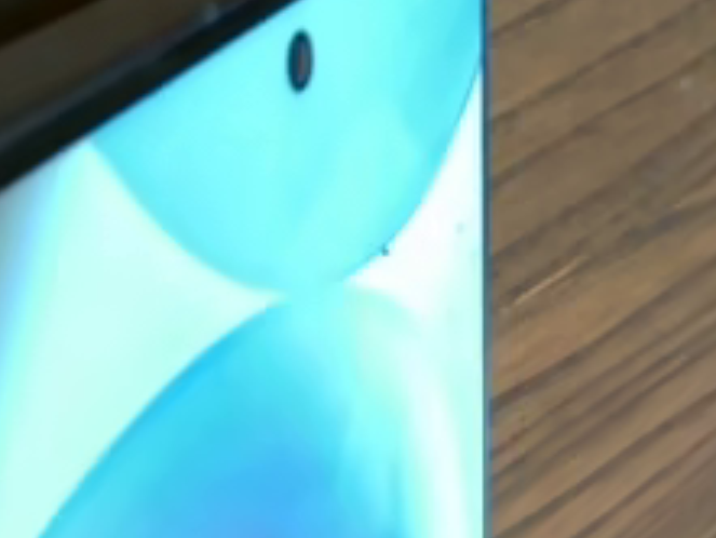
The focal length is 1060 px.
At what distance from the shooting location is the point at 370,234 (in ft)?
0.276

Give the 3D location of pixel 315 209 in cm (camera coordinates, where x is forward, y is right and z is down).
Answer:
(7.7, -0.3, -0.4)

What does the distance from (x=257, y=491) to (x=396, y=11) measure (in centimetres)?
3.8

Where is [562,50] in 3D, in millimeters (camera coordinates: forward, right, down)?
(116, 21, -23)

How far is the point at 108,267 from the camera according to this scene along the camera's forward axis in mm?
60

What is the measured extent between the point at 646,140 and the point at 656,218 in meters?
0.012

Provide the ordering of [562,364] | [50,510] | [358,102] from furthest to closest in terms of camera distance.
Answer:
[562,364], [358,102], [50,510]

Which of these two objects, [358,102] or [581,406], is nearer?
[358,102]

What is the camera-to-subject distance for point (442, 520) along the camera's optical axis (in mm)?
105

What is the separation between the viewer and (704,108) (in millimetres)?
139

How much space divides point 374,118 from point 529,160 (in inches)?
1.57

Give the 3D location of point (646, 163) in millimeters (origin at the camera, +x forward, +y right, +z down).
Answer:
(134, 35, -13)

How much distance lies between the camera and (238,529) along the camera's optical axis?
74mm

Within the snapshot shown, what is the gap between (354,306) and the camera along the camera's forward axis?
8.4 centimetres

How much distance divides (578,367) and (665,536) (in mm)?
52

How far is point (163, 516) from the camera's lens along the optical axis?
67 mm

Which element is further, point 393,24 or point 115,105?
point 393,24

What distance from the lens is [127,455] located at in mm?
63

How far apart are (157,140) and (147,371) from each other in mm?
14

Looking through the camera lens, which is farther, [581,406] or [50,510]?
[581,406]

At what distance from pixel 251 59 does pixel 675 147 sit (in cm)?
8.3

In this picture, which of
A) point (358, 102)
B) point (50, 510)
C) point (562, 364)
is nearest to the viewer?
point (50, 510)

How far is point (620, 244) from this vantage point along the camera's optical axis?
0.445 ft
